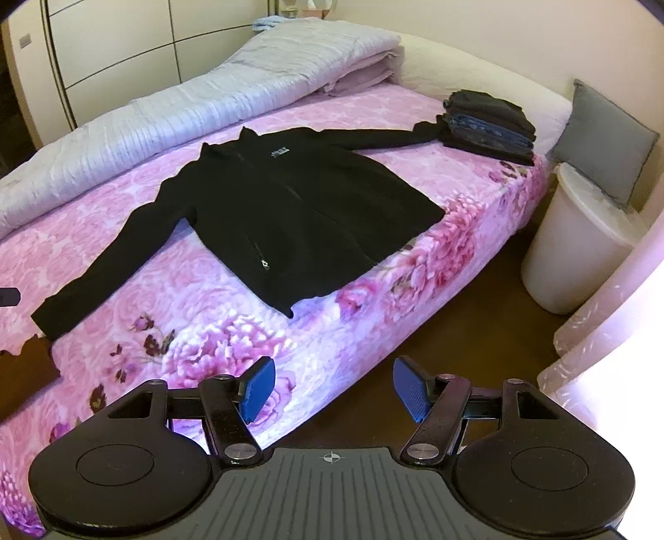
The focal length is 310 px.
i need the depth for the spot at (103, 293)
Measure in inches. 21.1 in.
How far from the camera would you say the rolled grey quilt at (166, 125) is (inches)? 31.7 in.
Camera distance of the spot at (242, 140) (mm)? 850 mm.
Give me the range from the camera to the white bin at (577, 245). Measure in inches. 33.2 in.
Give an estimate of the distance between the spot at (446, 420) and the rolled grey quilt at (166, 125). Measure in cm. 107.6 cm.
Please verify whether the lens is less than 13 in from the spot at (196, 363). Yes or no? No.
